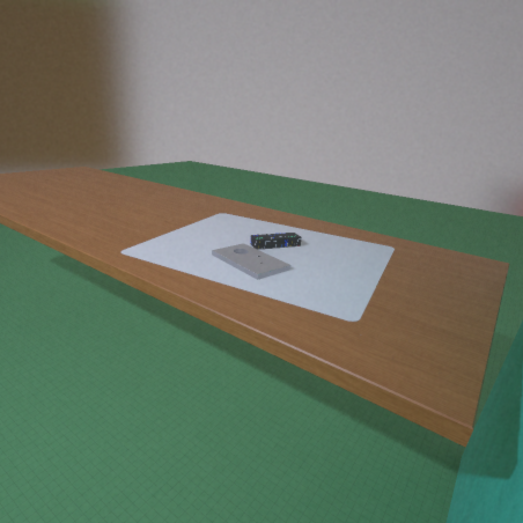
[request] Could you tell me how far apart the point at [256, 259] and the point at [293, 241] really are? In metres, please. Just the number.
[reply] 0.16
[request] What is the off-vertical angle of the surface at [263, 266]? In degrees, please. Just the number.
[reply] 88
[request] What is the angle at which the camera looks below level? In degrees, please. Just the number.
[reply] 22
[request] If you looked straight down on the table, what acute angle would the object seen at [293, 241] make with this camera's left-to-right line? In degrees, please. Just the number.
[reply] 24
